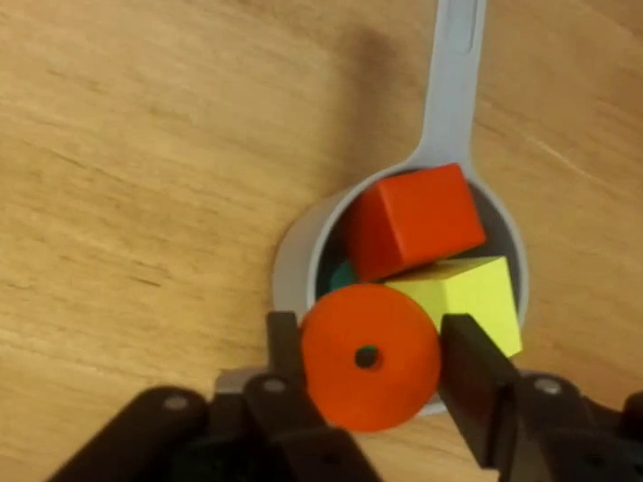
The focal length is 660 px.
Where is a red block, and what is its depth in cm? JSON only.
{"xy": [430, 215], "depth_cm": 21.1}
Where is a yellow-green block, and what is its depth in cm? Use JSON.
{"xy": [480, 298], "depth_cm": 22.1}
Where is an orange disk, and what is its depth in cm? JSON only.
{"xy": [363, 398], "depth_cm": 16.4}
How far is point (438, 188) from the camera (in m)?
0.21
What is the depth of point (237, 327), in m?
0.27
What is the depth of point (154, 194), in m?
0.26
